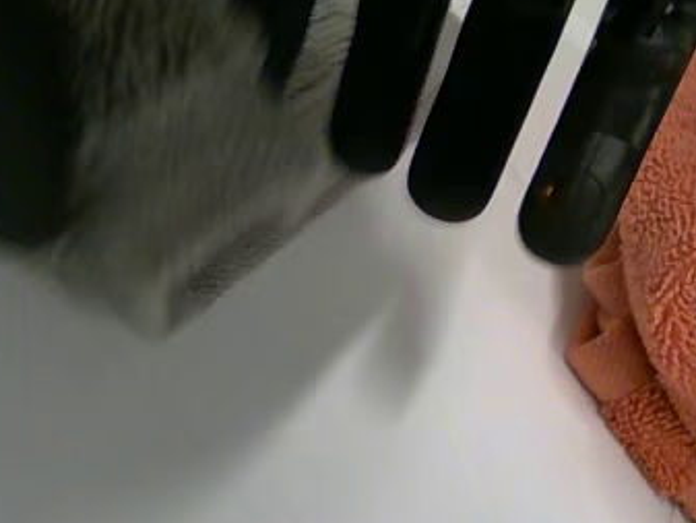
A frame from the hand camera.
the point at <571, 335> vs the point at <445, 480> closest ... the point at <445, 480>
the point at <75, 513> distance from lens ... 110mm
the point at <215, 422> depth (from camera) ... 132mm
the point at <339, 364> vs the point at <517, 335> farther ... the point at <517, 335>
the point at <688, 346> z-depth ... 180mm
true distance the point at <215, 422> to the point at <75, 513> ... 29mm
